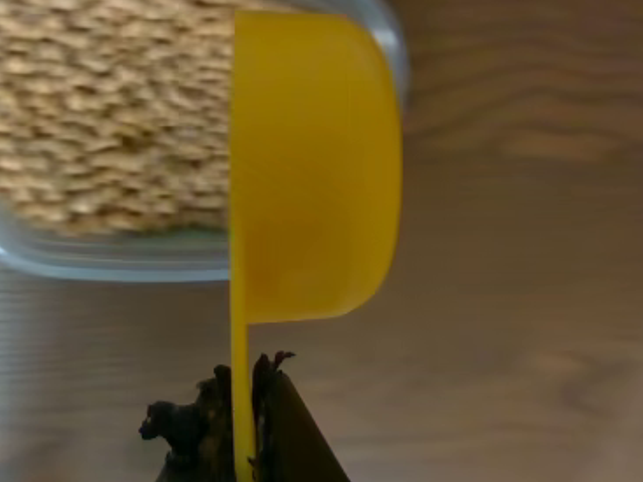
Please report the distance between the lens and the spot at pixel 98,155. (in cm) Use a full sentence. The distance from the camera to the spot at pixel 98,155 is 19.3cm.
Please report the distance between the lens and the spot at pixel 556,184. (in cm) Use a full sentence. The distance from the camera to the spot at pixel 556,184 is 42.1cm.
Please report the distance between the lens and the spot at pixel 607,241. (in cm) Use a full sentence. The distance from the camera to the spot at pixel 607,241 is 48.0cm.
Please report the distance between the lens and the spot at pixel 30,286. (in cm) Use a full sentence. The distance from the camera to the spot at pixel 30,286 is 25.3cm.
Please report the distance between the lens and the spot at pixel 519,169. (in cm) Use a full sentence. The distance from the camera to the spot at pixel 519,169 is 39.6cm.
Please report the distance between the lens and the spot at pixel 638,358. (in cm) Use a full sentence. The distance from the camera to the spot at pixel 638,358 is 59.0cm.
